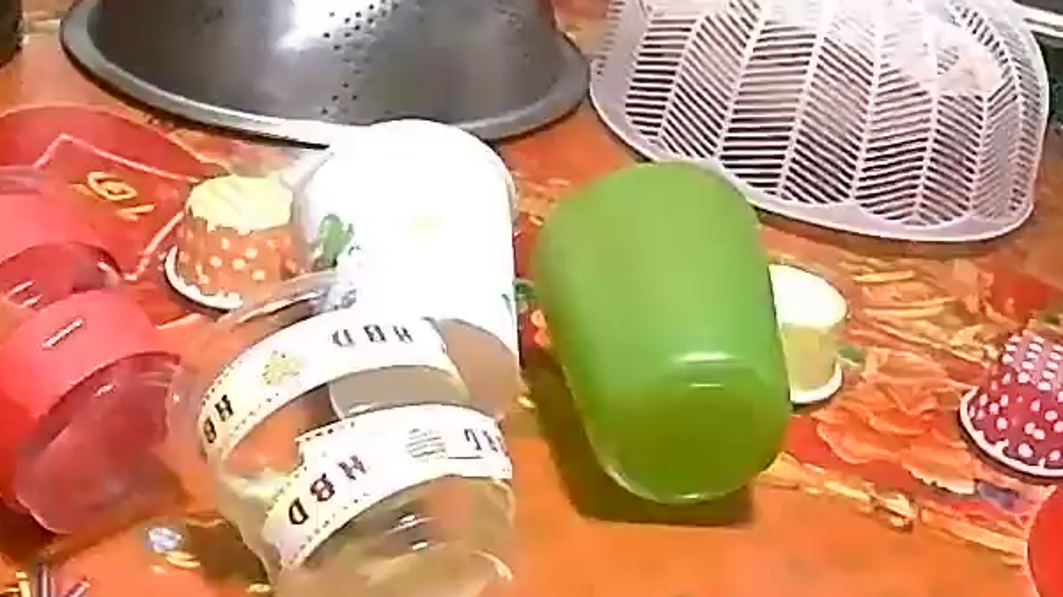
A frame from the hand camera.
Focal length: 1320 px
(1) Wedging a spacer between the green plastic cup @ (661, 333) and the upturned steel colander, should it be placed just right or left of the green plastic cup @ (661, 333) in the image?
[a] right
[b] left
Solution: [b]
(2) Which is nearer the left edge of the frame, the green plastic cup @ (661, 333) or the upturned steel colander?
[a] the green plastic cup
[b] the upturned steel colander
Solution: [b]
(3) If depth is the z coordinate along the optical axis, pointing away from the lens, is the depth of the green plastic cup @ (661, 333) higher than that of the upturned steel colander?
[a] yes
[b] no
Solution: [b]
(4) In the OpenGL convention, where the camera looks down the negative z axis, which object has a z value nearer to zero, the upturned steel colander or the white paper cup @ (413, 227)?
[a] the upturned steel colander
[b] the white paper cup
Solution: [b]
